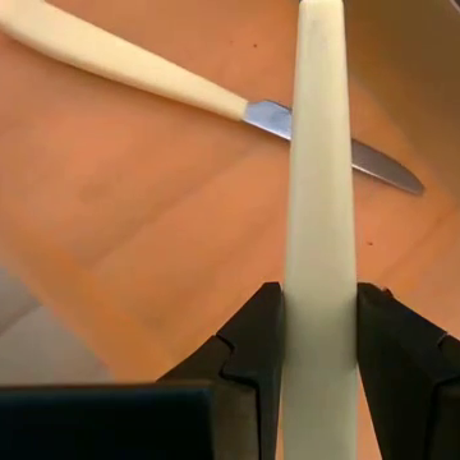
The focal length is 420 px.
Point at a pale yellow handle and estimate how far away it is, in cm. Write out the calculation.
Location: (38, 24)
Opposite edges: (105, 76), (122, 40)
Size in the image = sqrt((122 - 105)**2 + (76 - 40)**2) = 40 px
Physical size ~ 1.7 cm
Distance = focal length * physical size / size in the image = 420 * 1.7 / 40 = 17.9 cm
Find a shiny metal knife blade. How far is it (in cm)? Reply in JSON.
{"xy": [268, 115], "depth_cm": 20.1}
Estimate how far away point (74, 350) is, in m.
0.17
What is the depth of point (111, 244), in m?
0.18
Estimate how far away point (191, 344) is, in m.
0.18
